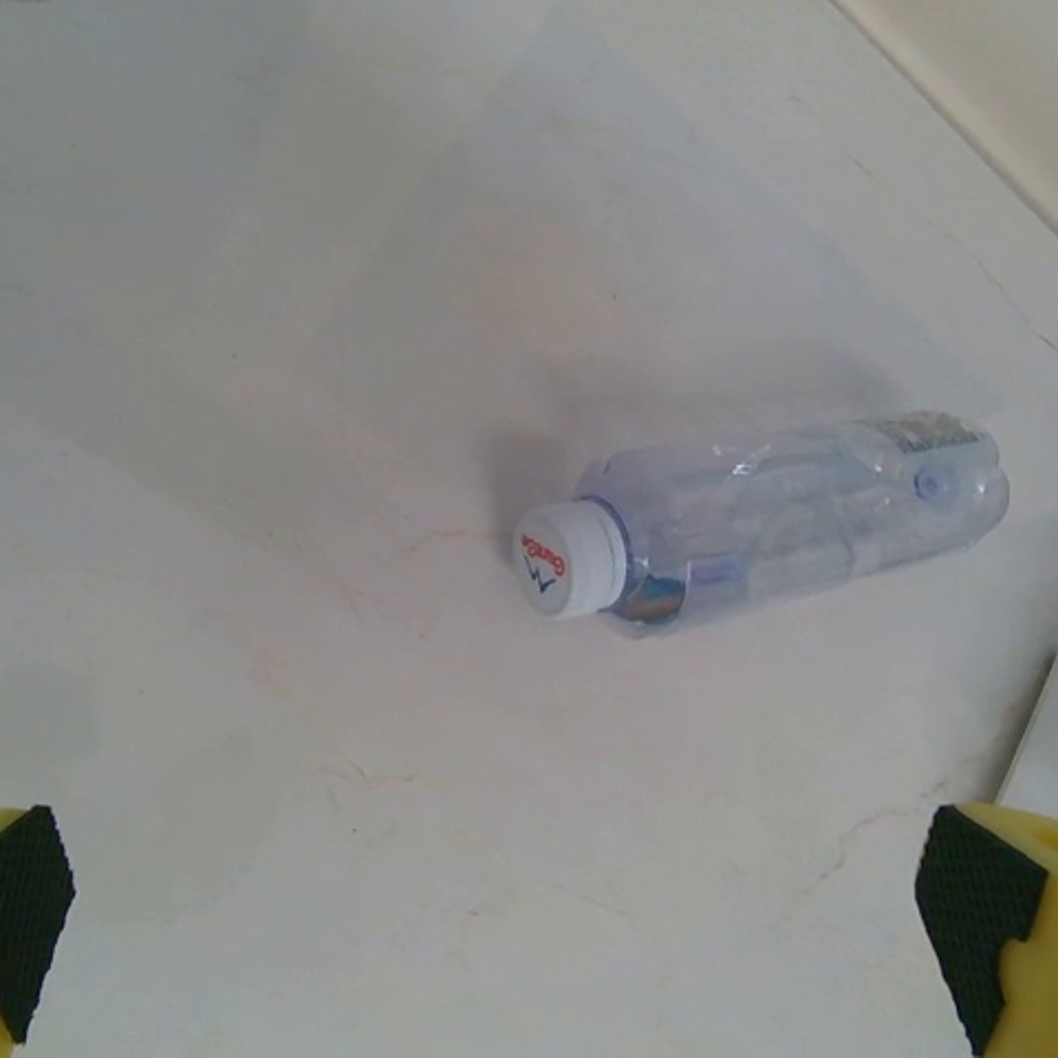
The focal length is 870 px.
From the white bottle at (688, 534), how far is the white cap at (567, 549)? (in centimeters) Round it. Somewhere around 3 cm.
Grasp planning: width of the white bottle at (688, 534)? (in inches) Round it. roughly 2 in
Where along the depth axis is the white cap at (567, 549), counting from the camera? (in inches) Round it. I'd estimate 9 in.
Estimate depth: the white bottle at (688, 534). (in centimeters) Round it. 24 cm.
